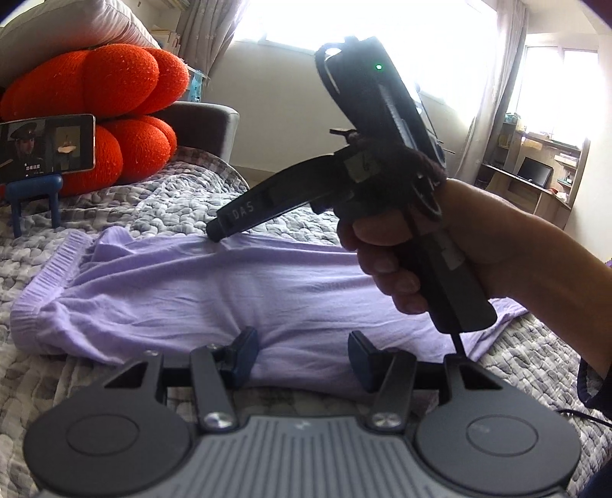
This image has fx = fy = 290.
Q1. Quick sanity check: point (388,411) more than 20 cm out from the camera?
[1] Yes
[2] No
A1. 2

Q2. How do point (154,188) and point (360,300) compare, which is closer to the camera?
[1] point (154,188)
[2] point (360,300)
A2. 2

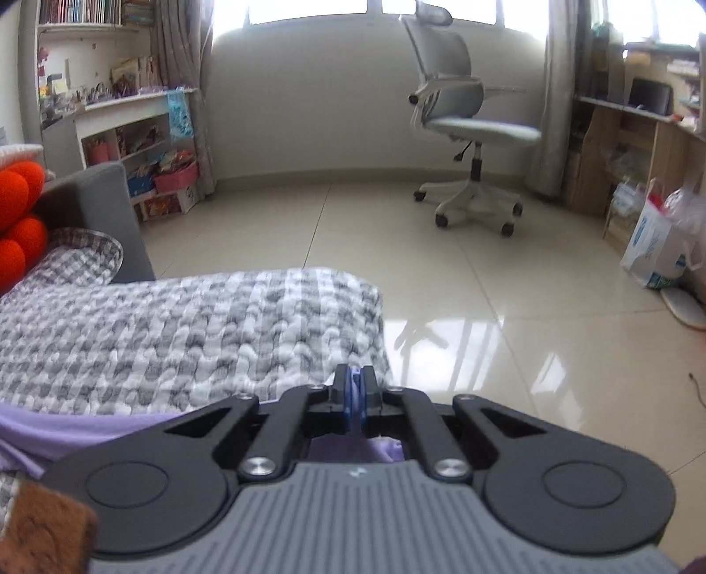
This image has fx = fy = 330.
Q3. Quick sanity check: point (229,352) more than 60 cm out from the camera?
[1] No
[2] Yes
A3. 1

Q4. How do point (446,144) and point (482,332) compare, which is closer to the camera?
[1] point (482,332)
[2] point (446,144)
A4. 1

